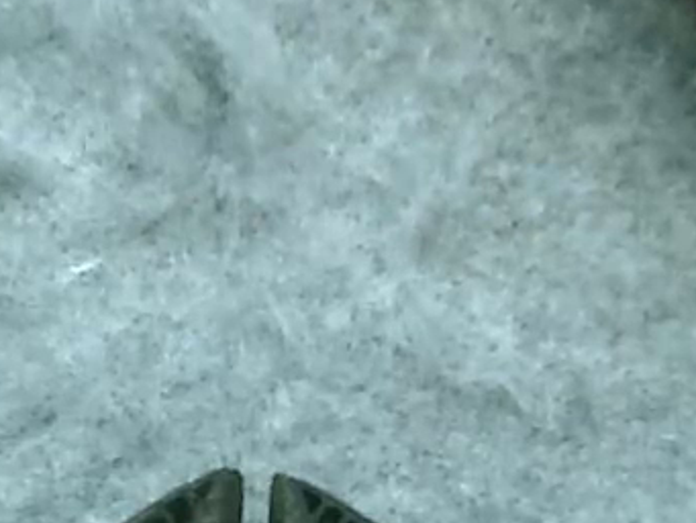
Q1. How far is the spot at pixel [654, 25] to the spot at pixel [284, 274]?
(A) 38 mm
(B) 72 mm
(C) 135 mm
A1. B

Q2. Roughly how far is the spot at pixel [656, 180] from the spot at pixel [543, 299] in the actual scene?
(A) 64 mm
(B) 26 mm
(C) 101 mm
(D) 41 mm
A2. B

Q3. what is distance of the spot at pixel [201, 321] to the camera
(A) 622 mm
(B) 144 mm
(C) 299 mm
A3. B

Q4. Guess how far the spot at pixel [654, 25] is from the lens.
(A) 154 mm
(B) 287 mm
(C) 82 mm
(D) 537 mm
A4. A

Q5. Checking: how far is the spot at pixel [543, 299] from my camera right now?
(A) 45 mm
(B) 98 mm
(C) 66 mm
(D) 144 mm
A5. D

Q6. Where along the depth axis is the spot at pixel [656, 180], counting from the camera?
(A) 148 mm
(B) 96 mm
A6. A

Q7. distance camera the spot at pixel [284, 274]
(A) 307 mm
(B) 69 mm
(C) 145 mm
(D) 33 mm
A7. C

